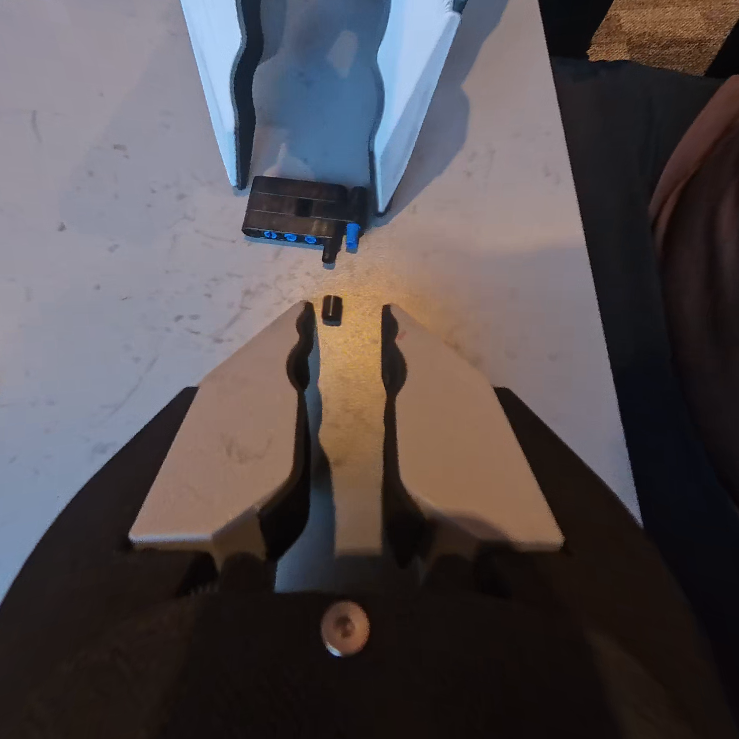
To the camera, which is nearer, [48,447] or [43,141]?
[48,447]

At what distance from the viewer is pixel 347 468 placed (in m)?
0.144

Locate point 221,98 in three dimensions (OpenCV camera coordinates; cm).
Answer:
(-5.2, -9.5, 13.3)

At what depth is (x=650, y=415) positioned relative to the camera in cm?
23.8

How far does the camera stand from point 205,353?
150 millimetres

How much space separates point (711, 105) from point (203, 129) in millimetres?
320

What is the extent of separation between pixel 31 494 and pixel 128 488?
104 mm

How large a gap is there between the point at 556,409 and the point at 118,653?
14.2 cm

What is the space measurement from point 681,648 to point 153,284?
6.84 inches

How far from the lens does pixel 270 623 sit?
5.2cm

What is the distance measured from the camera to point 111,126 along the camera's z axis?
166 millimetres

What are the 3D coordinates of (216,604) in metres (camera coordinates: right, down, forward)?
(-0.020, 0.030, 0.053)

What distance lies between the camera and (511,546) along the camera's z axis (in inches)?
2.60

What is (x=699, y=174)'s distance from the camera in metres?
0.243

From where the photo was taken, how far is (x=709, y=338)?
220 mm

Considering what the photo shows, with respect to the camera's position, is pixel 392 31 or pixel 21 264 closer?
pixel 392 31

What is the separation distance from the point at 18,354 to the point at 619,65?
15.64 inches

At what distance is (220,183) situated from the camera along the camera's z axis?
16.3 centimetres

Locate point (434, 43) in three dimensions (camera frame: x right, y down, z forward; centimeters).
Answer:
(1.9, -9.9, 11.7)

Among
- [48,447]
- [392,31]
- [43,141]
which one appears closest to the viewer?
[392,31]

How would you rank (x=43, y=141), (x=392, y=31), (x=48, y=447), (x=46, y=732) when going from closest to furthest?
(x=46, y=732) < (x=392, y=31) < (x=48, y=447) < (x=43, y=141)

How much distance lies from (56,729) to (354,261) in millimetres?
144

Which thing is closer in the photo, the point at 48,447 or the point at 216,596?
the point at 216,596
